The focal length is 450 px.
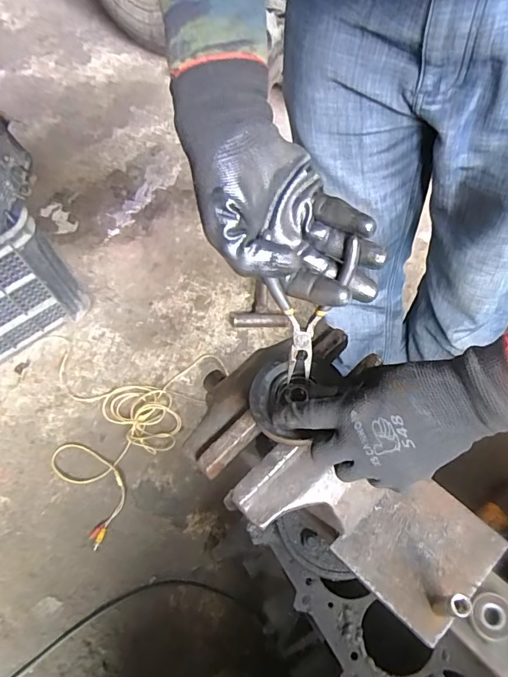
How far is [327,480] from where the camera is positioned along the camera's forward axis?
39.4 centimetres

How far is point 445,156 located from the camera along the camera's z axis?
464mm

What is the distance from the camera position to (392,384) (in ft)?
1.060

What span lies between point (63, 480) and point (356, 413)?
0.874 metres

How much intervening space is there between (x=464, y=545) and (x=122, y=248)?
1177 mm

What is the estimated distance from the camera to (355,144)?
508 mm

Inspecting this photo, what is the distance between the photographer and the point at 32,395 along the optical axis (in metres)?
1.123

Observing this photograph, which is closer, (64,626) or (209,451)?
(209,451)

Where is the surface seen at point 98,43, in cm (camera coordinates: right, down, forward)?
(-53.5, -102.2, 180.6)

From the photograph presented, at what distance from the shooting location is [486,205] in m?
0.490

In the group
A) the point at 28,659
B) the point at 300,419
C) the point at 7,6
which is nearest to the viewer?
the point at 300,419

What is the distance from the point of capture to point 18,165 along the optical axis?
3.047 feet

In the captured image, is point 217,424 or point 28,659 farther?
point 28,659

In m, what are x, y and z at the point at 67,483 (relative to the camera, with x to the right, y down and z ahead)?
(-0.404, 0.323, 0.991)

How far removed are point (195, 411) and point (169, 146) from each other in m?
0.903

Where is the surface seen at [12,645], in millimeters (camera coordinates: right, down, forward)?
(-456, 583, 827)

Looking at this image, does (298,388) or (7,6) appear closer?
(298,388)

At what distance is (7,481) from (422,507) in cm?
93.2

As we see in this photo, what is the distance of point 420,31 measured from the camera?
15.14 inches

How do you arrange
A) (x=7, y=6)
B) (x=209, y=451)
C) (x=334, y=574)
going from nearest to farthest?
(x=209, y=451) < (x=334, y=574) < (x=7, y=6)

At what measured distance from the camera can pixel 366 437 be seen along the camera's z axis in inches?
12.48

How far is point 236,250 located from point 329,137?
25.7 cm

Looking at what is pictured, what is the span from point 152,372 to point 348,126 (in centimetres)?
78.5
